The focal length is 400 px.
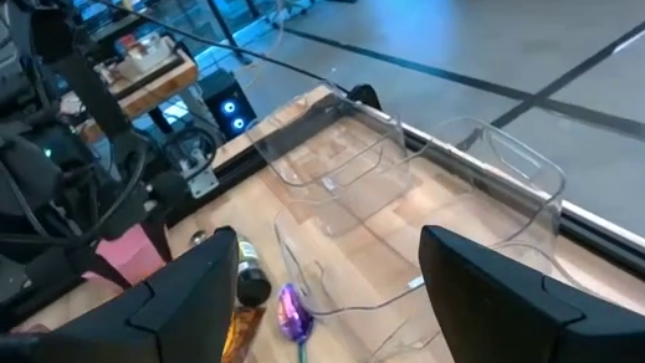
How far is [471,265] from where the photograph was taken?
0.089 metres

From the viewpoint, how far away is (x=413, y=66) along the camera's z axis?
9.049ft

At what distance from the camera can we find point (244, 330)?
1.583ft

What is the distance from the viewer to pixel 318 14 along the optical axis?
4584mm

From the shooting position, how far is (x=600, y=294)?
370 millimetres

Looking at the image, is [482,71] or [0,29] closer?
[0,29]

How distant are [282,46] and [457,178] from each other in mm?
3959

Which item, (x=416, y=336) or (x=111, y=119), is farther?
(x=111, y=119)

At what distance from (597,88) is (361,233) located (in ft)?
6.139

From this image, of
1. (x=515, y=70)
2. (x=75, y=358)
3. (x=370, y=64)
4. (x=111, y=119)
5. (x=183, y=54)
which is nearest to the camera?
(x=75, y=358)

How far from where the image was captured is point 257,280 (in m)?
0.492

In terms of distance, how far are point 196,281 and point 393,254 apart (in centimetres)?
43.7

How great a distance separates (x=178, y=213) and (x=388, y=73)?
7.702 feet

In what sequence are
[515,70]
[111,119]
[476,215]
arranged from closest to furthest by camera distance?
1. [476,215]
2. [111,119]
3. [515,70]

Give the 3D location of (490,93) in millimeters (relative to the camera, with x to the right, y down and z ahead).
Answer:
(882, -463, 2182)

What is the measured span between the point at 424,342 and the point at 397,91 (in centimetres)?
233.0

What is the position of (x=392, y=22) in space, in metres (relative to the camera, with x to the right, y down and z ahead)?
(0.591, -1.356, 3.496)

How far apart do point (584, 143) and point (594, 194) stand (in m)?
0.297

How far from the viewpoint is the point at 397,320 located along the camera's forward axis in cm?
42.4

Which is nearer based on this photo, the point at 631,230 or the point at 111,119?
the point at 111,119

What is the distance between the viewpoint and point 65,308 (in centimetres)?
66.2

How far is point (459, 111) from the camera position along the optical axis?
2172 mm

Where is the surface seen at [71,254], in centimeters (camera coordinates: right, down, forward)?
(-25.6, 7.4, 39.9)
